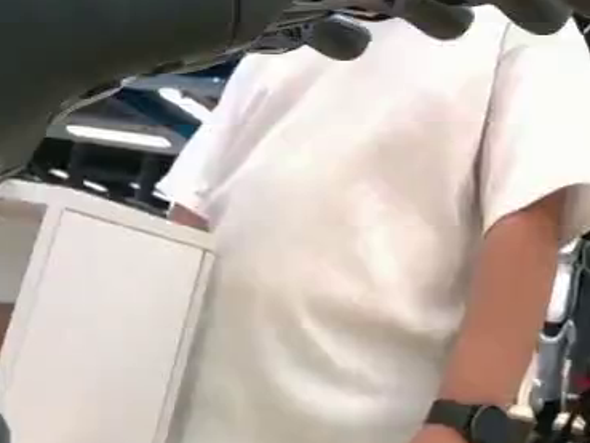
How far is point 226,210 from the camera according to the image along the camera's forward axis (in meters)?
0.740

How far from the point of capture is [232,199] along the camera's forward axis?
73.9 cm

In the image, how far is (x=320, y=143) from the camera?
70.8 cm

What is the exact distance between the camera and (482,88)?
681 mm

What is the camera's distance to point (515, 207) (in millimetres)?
604

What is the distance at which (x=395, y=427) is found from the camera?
2.150 ft

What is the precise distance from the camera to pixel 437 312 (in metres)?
0.665
